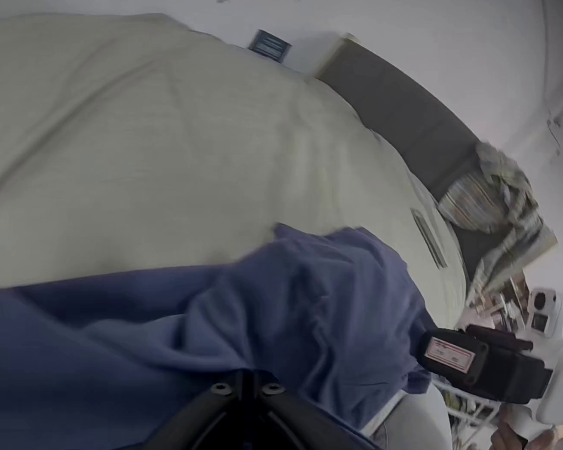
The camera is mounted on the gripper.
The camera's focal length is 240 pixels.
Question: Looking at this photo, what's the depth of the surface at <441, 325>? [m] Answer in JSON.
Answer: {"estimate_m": 0.362}

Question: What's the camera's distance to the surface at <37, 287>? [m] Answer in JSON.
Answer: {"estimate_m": 0.080}

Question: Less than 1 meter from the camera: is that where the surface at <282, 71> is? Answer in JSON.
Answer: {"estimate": true}

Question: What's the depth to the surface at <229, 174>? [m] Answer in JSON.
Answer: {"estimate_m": 0.237}

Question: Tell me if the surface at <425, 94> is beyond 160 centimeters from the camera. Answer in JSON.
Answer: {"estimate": false}

